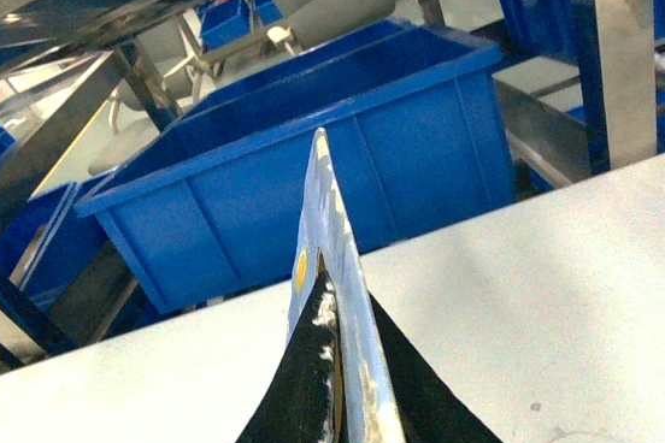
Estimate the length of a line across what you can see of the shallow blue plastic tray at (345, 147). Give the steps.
Physical size ~ 44.0 cm
Edges: (106, 229), (495, 96)
Apparent size = sqrt((495 - 106)**2 + (229 - 96)**2) = 411 px
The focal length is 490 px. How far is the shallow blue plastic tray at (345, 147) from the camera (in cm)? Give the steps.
Depth = focal length * physical size / apparent size = 490 * 44.0 / 411 = 52.5 cm
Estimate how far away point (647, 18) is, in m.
0.36
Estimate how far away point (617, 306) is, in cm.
32.5
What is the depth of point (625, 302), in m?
0.33
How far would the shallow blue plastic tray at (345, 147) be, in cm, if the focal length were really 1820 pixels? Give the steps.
Depth = focal length * physical size / apparent size = 1820 * 44.0 / 411 = 194.8 cm
